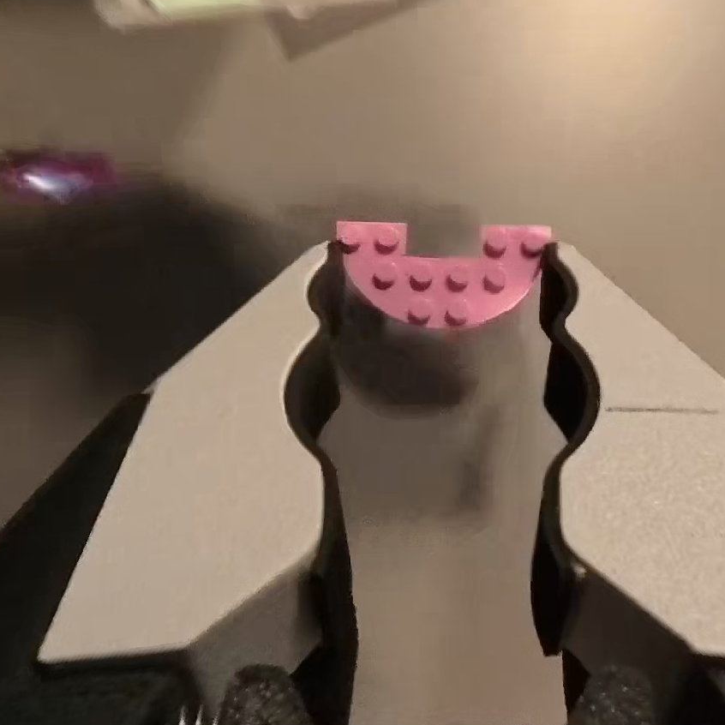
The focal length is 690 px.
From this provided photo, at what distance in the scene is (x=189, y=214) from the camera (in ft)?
0.575

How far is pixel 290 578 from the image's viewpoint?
2.86 inches

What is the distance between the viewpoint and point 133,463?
0.290 ft

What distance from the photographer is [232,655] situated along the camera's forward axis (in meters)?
0.070

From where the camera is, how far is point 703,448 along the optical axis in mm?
81

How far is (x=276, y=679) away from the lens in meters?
0.064
